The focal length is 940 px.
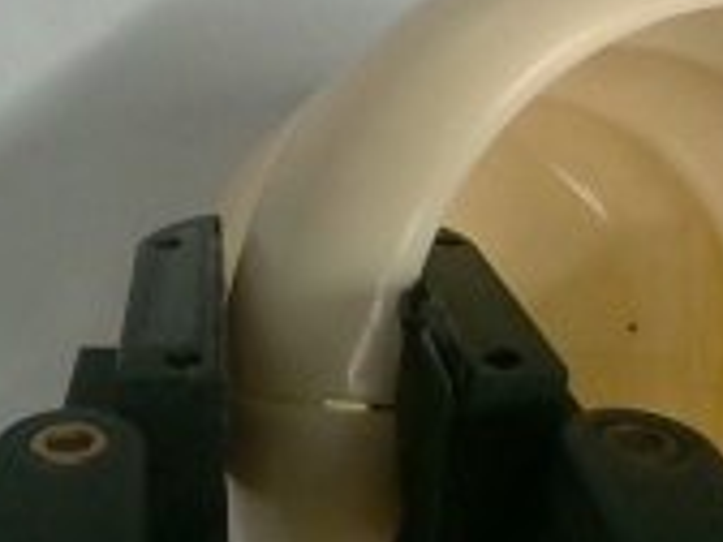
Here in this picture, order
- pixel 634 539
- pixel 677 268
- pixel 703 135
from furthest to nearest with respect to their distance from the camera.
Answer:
pixel 677 268 → pixel 703 135 → pixel 634 539

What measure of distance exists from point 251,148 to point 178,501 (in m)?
0.12

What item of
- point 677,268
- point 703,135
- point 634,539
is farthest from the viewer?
point 677,268

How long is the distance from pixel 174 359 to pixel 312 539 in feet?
0.07

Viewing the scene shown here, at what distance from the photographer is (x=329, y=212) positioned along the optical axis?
7.9 centimetres

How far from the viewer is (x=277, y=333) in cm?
8.0

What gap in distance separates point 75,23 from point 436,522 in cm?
13.9

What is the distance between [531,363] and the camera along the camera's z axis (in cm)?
7.2

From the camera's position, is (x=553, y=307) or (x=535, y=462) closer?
(x=535, y=462)

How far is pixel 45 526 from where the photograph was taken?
0.06 meters

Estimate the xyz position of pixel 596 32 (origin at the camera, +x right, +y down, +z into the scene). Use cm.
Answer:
(2.0, -2.0, 8.4)

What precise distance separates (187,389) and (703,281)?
0.354ft

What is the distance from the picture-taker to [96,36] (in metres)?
0.18

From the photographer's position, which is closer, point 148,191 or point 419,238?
point 419,238

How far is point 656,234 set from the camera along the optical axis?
0.526 ft

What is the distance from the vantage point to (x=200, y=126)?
0.18m

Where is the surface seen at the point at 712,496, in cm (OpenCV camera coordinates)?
(2.3, 1.5, 6.6)

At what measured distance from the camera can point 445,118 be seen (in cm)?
8.0

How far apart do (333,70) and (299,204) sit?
0.12m

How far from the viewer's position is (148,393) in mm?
72

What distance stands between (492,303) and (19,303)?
0.12 metres

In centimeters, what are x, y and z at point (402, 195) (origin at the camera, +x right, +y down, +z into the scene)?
(0.3, -0.6, 7.9)

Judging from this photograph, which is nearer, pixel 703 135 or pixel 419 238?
pixel 419 238
